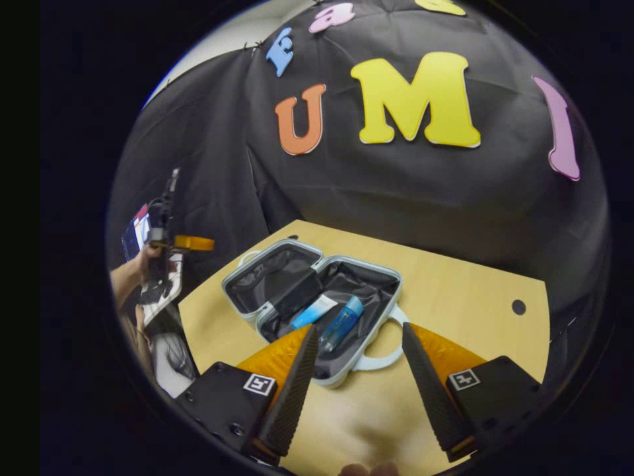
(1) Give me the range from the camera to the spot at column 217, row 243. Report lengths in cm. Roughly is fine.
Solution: Approximately 94 cm
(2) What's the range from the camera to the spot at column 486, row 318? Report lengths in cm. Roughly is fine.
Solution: Approximately 33 cm
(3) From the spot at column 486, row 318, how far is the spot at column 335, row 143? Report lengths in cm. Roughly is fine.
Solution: Approximately 66 cm
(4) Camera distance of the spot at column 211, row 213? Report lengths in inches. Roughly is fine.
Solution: Approximately 34 in
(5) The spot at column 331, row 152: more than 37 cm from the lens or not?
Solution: Yes
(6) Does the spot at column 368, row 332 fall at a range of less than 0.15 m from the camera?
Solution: No
